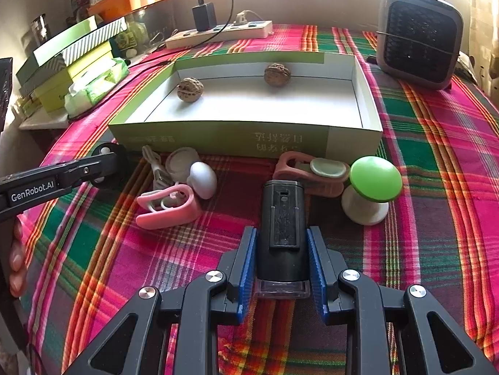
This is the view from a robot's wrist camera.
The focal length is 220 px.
**Can you tell whether the black cylinder is broader than 9.7 millimeters?**
Yes.

**What's the as-the-crow-flies distance from the black cylinder at (281, 253) to the small heater at (419, 26) (mm)? Reply in plain English.**
A string stretched from the black cylinder at (281, 253) to the small heater at (419, 26) would measure 296 millimeters.

**Estimate how far from the lens the green-capped knob is. [mm] Reply in plain English.**
The green-capped knob has a depth from the camera of 120 millimeters.

